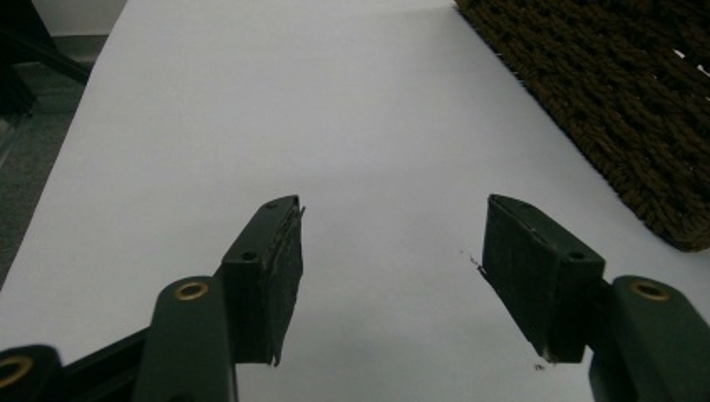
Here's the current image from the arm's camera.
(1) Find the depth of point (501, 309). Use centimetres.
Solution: approximately 14.6 cm
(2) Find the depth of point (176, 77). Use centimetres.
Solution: approximately 23.5 cm
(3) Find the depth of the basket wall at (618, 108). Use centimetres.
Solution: approximately 18.2 cm
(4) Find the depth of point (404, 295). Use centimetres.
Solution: approximately 14.7 cm
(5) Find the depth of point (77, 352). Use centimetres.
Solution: approximately 12.7 cm
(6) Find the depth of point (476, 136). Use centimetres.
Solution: approximately 21.1 cm
